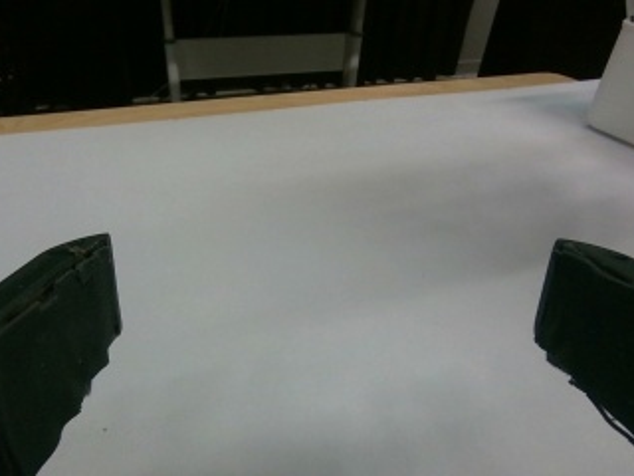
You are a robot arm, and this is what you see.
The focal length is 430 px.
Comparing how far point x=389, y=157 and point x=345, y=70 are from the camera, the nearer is point x=389, y=157.
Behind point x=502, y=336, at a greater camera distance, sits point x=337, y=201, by 8.4 cm.
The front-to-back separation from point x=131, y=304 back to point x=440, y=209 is 9.5 cm.
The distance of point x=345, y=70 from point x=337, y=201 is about 171.8 cm.
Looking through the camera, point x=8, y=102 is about 142.4 cm away.
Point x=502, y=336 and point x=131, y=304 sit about 17.9 cm from each other.
